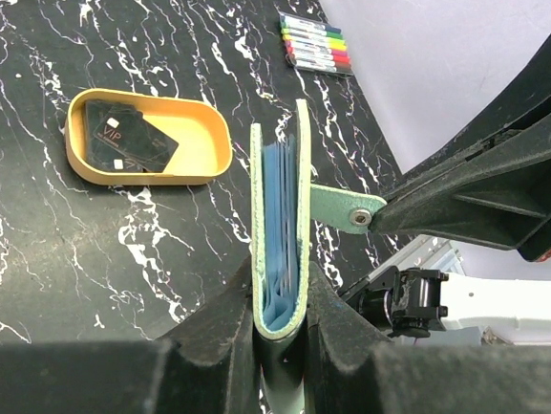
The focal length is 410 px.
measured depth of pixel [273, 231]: 4 in
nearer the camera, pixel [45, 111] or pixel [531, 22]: pixel [45, 111]
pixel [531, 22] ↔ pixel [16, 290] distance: 29 in
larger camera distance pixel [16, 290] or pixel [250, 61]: pixel [250, 61]
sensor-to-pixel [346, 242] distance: 26 in
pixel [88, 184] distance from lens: 18 in
